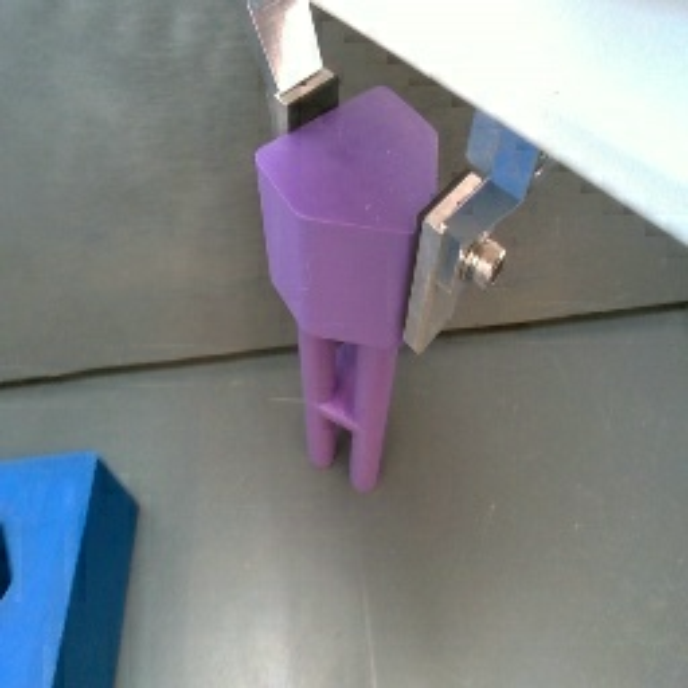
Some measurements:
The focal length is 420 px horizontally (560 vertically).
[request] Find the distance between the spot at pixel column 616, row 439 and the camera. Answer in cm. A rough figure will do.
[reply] ~25 cm
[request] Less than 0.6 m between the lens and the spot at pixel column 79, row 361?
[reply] Yes
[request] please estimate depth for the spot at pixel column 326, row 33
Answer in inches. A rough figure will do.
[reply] ~10 in
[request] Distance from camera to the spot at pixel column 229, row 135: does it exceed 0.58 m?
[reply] No
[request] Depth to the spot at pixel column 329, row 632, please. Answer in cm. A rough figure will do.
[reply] ~20 cm
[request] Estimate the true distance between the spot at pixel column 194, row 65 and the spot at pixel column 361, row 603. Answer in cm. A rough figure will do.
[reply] ~24 cm
